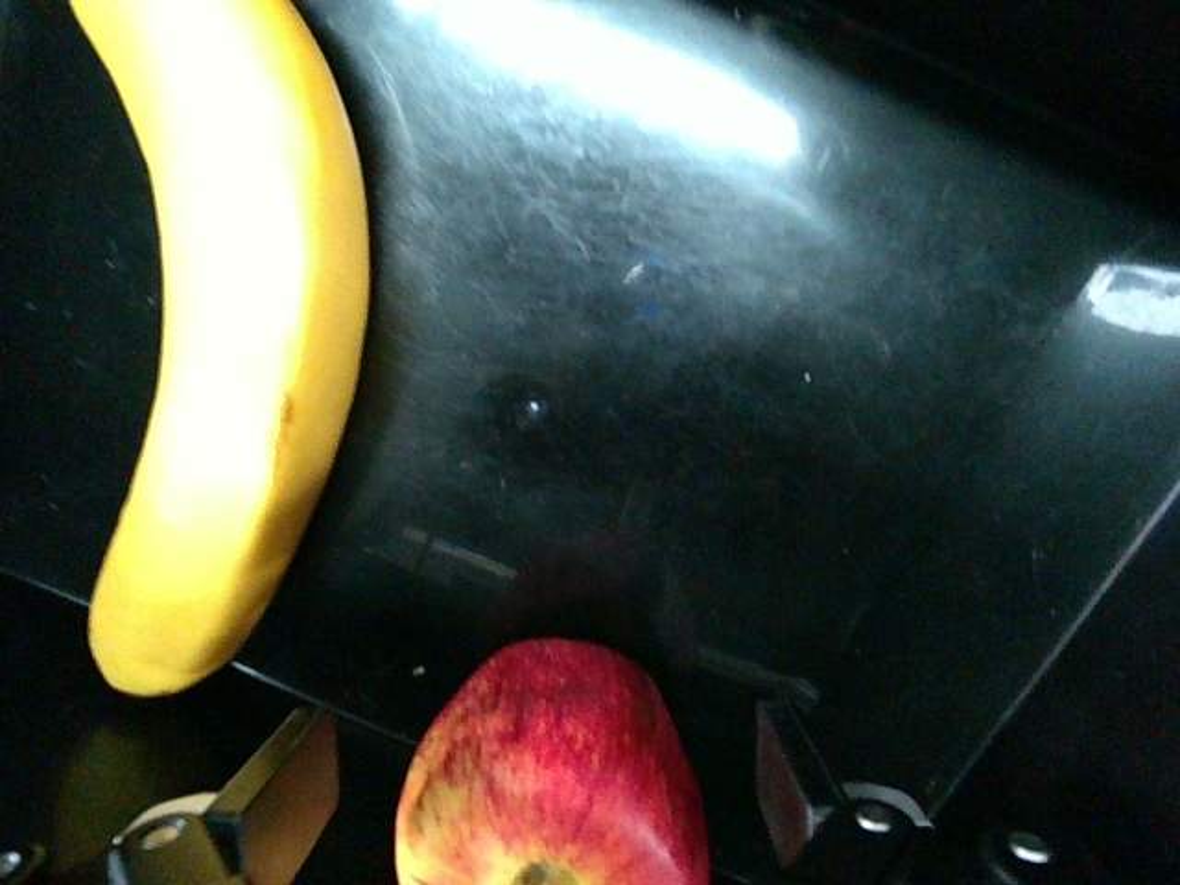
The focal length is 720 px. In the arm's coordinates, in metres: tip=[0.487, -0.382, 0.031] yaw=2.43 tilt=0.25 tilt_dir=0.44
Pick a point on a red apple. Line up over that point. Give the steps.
Red apple: pixel (554, 766)
Where the gripper would land: (550, 720)
Offset right in the picture ≈ 0.004 m
Offset up in the picture ≈ 0.000 m
Picture right, in the arm's axes = (cos(yaw), sin(yaw)) = (cos(2.43), sin(2.43)) = (-0.757, 0.653)
Picture up, in the arm's axes = (-sin(yaw), cos(yaw)) = (-0.653, -0.757)
Move = offset right × picture right + offset up × picture up = 0.004 × (-0.757, 0.653) + 0.000 × (-0.653, -0.757) = (-0.003, 0.003) m
Target = tip + move = (0.487, -0.382) + (-0.003, 0.003) = (0.484, -0.379) m
Distance to move = √((-0.003)² + 0.003²) = 0.004 m
Already lined up (within 0.02 m)? 0.004 < 0.02, so yes
